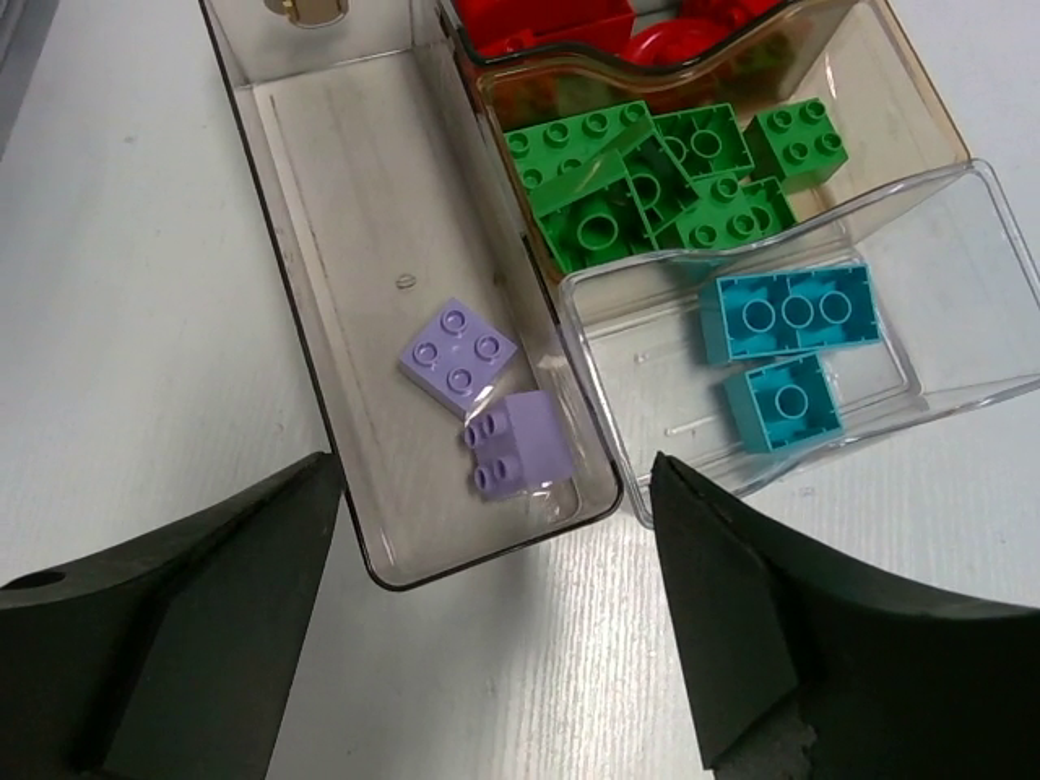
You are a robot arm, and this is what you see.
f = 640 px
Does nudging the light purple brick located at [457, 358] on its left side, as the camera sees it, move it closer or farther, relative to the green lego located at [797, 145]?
Closer
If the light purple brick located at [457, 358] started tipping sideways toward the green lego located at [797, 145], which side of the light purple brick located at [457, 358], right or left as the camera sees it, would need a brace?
Right
